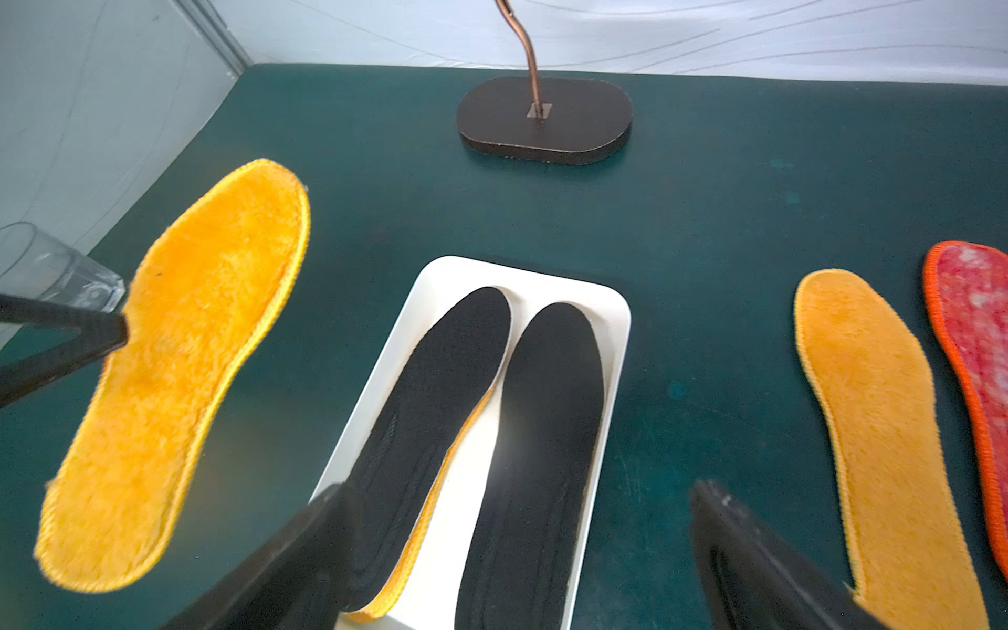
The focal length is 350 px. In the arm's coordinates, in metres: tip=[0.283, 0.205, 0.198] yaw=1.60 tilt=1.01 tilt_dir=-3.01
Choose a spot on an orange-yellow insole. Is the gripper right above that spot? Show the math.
Orange-yellow insole: pixel (218, 270)
Spot straight below the gripper: (557, 526)
Gap right in the picture ~ -0.194 m
Gap up in the picture ~ 0.125 m
Picture right, in the arm's axes = (cos(yaw), sin(yaw)) = (cos(1.60), sin(1.60)) = (-0.029, 1.000)
Picture up, in the arm's axes = (-sin(yaw), cos(yaw)) = (-1.000, -0.029)
Move = gap right * picture right + gap up * picture up = -0.194 * (-0.029, 1.000) + 0.125 * (-1.000, -0.029) = (-0.119, -0.198) m
Goal = tip + move = (0.283, 0.205) + (-0.119, -0.198) = (0.164, 0.007) m
Distance to move = sqrt((-0.119)**2 + (-0.198)**2) = 0.231 m
Lined up (within 0.02 m)? 0.231 >= 0.02, so no
